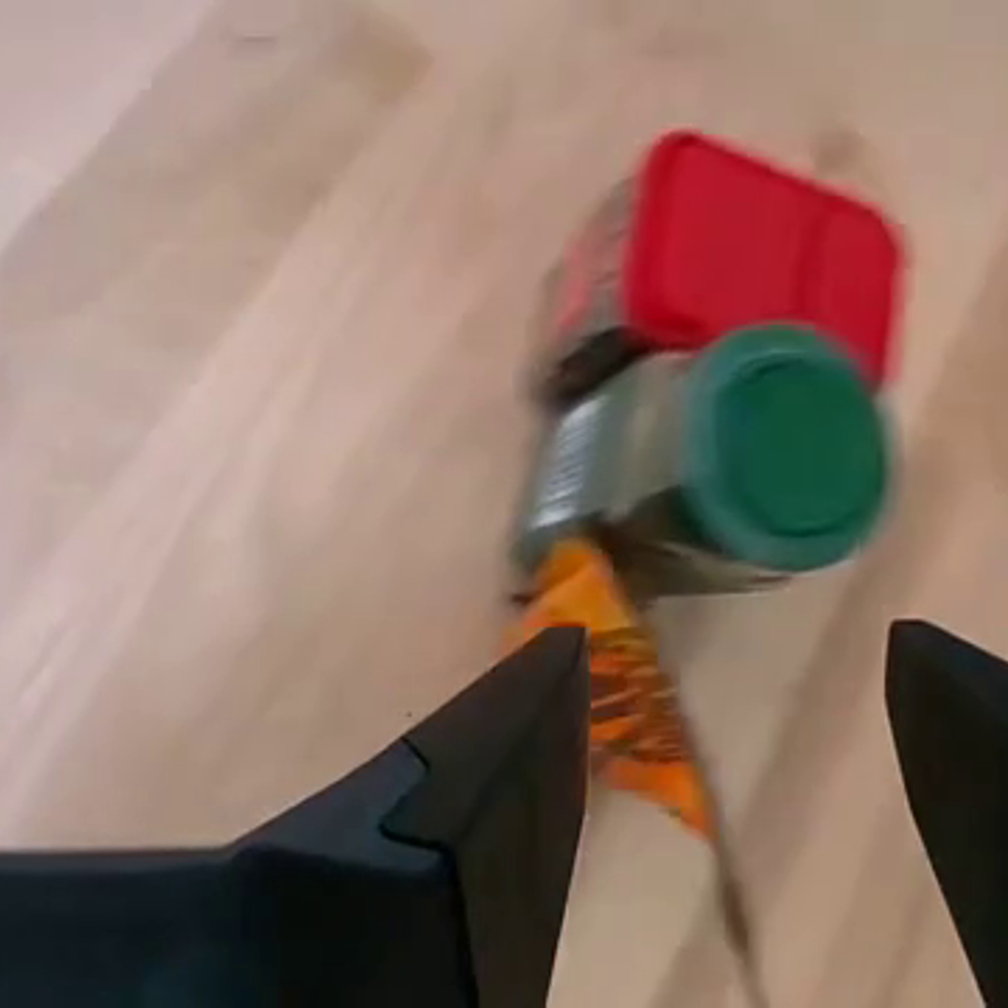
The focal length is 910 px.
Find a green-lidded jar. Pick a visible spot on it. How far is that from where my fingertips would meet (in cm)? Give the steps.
Where the fingertips would meet: at (727, 671), depth ≈ 11.0 cm
Green-lidded jar: at (757, 513), depth ≈ 15.3 cm
Ahead = object depth - fingertip depth = 15.3 - 11.0 = 4.3 cm
Right of the fingertips ≈ 0.9 cm
Down from the fingertips ≈ -1.9 cm
Distance = √(ahead² + right² + down²) = √(4.3² + 0.9² + (-1.9)²) = 4.8 cm
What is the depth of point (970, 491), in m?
0.310
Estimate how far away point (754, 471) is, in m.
0.154
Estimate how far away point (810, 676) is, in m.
0.278
